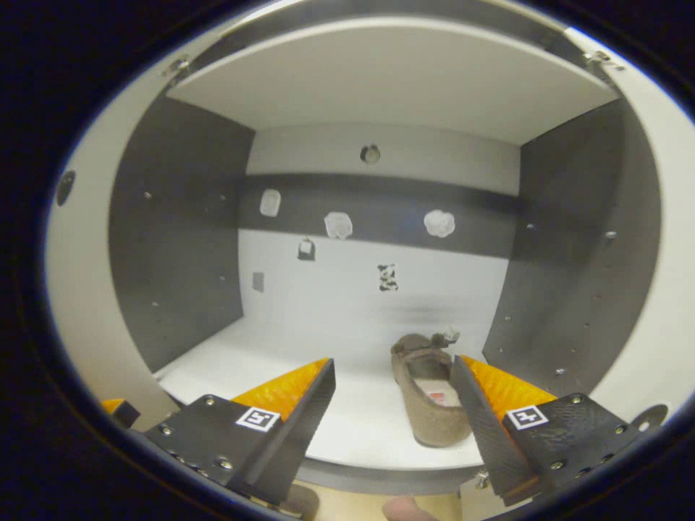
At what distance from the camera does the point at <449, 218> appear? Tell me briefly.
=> Maybe 33.8 cm.
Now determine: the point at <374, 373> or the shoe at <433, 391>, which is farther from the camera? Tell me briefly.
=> I think the point at <374, 373>.
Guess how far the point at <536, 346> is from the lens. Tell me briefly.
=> It's 19.0 cm away.
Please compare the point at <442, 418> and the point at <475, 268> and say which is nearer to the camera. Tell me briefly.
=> The nearer one is the point at <442, 418>.
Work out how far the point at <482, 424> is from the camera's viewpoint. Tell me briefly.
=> 6.6 cm.
